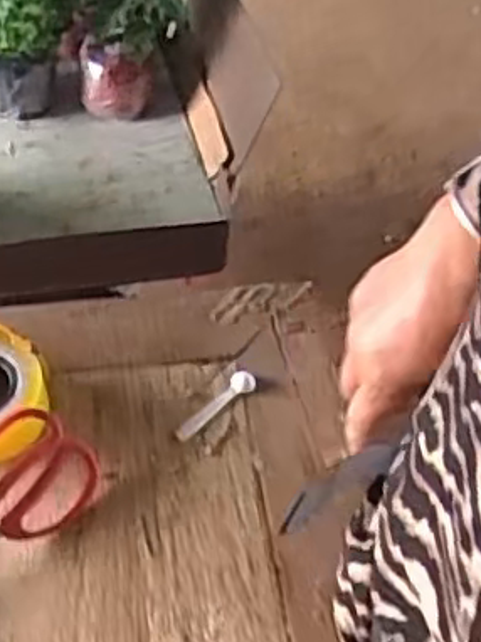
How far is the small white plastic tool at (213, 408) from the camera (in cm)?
86.8
